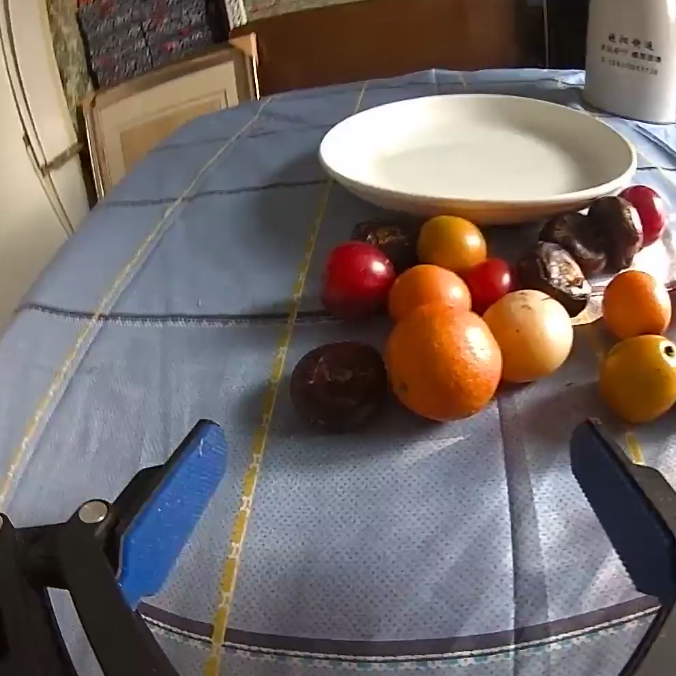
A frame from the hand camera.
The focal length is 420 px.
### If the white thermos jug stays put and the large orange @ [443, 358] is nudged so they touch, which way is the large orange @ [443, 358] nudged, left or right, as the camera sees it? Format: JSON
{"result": "right"}

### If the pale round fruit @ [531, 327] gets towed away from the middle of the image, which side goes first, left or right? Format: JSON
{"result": "right"}

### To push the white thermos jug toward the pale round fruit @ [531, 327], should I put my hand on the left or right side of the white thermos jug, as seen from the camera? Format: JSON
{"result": "right"}

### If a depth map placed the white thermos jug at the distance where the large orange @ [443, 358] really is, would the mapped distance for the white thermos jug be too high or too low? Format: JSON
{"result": "too low"}

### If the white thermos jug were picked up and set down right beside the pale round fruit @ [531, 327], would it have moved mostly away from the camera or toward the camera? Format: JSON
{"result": "toward the camera"}

